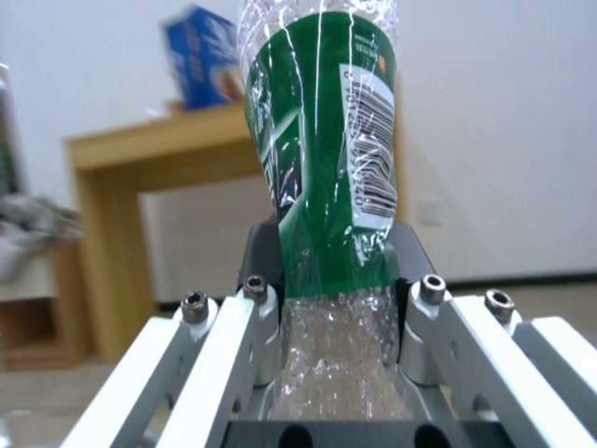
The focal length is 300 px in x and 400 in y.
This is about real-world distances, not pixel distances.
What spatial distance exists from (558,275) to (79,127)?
7.814 ft

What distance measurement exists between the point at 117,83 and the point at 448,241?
1.716 meters

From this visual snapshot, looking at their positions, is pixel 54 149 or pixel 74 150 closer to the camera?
pixel 74 150

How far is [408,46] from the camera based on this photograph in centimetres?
143.6

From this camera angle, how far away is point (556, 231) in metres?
1.388

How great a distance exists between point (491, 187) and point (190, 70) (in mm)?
1393

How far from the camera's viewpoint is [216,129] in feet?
4.028

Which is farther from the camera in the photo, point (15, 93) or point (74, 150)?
point (15, 93)

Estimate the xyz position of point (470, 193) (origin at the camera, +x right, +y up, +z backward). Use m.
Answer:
(0.814, 0.111, -1.463)

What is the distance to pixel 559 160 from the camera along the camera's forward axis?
1.359 m

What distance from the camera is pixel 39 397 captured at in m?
1.276

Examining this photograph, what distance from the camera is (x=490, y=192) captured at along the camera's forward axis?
1.440 m

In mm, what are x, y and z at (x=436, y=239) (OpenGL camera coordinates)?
(679, -54, -1522)

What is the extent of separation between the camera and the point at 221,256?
1831 millimetres

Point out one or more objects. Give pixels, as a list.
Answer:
- green label (324, 155)

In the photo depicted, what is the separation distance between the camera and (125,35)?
1425mm

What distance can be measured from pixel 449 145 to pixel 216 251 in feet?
4.395
